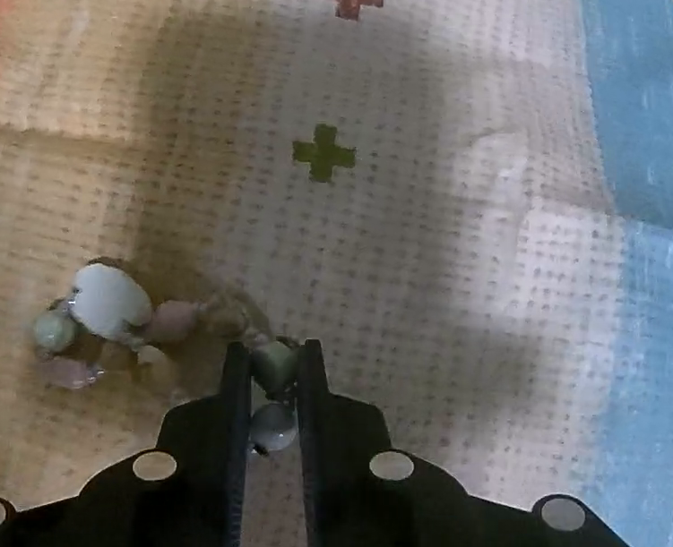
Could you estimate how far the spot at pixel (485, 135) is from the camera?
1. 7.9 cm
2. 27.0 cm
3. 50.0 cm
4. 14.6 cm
4. 14.6 cm
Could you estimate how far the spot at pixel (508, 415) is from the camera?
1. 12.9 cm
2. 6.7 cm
1. 12.9 cm
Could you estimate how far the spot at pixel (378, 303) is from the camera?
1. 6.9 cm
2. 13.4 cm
2. 13.4 cm
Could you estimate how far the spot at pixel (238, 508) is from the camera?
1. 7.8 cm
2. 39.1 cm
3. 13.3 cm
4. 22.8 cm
1. 7.8 cm
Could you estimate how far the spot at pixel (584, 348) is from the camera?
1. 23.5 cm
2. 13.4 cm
2. 13.4 cm
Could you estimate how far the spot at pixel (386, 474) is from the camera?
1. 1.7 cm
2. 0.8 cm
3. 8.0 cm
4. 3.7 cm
3. 8.0 cm
